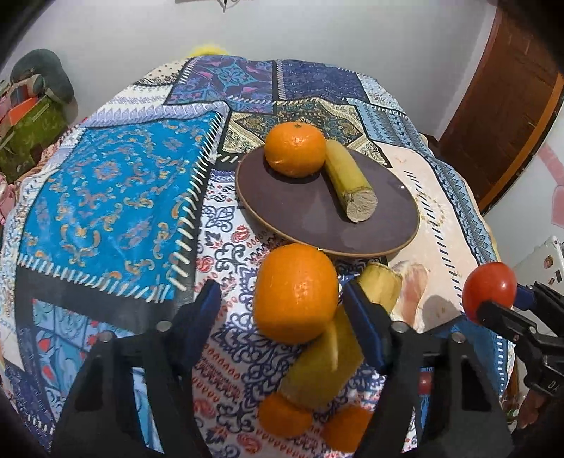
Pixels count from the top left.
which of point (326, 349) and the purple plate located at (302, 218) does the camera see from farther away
the purple plate located at (302, 218)
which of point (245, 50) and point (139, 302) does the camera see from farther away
point (245, 50)
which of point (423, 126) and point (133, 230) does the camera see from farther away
point (423, 126)
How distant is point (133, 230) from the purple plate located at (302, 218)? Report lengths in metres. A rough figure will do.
0.15 m
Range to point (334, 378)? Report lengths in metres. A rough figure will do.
0.10 m
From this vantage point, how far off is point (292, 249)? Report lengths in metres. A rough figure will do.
0.12 m
